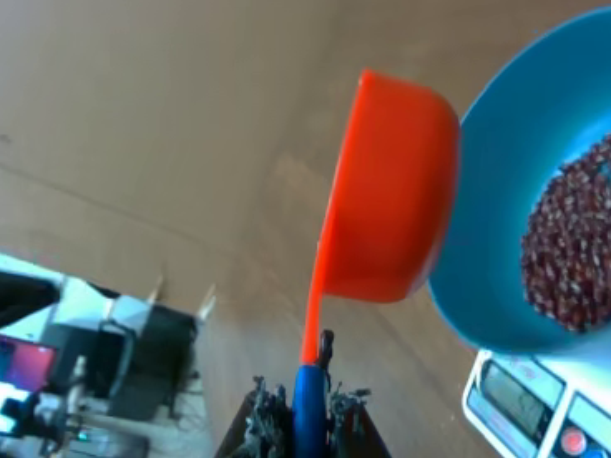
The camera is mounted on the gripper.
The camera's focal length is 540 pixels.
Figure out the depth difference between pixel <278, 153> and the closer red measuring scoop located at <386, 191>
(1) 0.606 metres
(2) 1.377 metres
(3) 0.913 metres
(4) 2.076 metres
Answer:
(3)
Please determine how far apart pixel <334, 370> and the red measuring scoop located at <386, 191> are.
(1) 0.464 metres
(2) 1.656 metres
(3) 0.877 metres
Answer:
(1)
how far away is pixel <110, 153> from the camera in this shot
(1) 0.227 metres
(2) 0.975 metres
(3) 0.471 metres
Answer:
(2)
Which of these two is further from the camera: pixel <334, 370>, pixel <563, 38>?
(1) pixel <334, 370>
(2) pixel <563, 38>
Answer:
(1)
